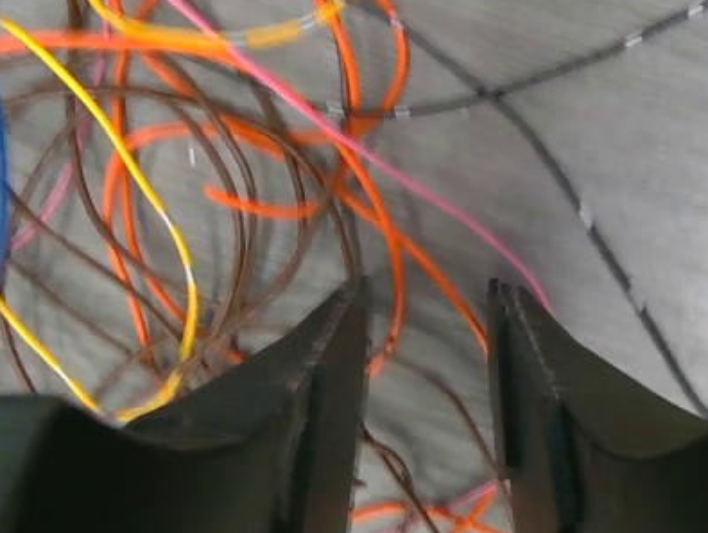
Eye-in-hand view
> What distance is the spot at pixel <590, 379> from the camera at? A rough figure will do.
0.09 metres
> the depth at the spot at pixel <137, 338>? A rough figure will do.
0.17 metres
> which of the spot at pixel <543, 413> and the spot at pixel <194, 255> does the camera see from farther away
The spot at pixel <194, 255>
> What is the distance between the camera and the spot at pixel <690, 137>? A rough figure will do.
0.13 metres
